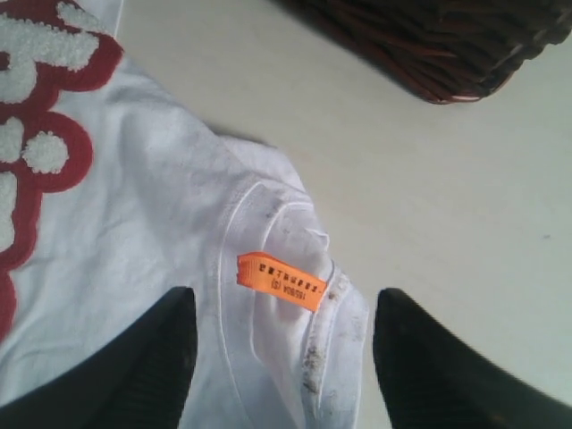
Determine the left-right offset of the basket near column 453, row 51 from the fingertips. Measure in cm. Right: 8.1 centimeters
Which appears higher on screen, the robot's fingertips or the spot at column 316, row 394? The robot's fingertips
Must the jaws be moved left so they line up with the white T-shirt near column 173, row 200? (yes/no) Yes
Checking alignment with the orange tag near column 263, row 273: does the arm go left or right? Left
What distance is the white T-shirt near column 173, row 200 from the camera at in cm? About 24.8 centimeters
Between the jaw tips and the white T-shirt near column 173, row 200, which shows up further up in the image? The white T-shirt near column 173, row 200
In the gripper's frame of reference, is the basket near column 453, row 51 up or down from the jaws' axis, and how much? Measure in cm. Up: 6.5 centimeters
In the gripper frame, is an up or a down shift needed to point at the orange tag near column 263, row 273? Down
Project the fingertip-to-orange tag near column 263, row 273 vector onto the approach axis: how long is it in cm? About 7.9 centimeters
